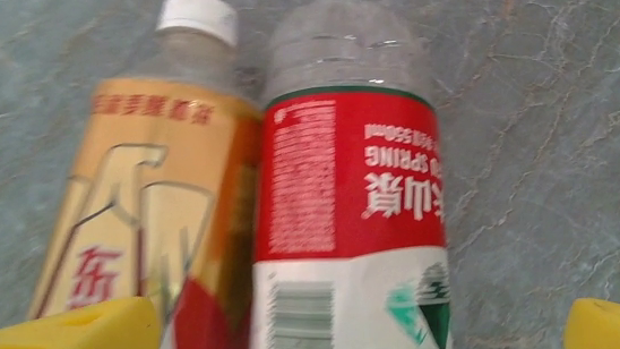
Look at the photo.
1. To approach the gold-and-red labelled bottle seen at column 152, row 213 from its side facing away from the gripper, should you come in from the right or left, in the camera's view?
Left.
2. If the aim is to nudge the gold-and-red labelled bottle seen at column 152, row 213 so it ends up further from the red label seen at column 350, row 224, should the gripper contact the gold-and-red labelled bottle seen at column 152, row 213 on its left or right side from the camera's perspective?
Right.
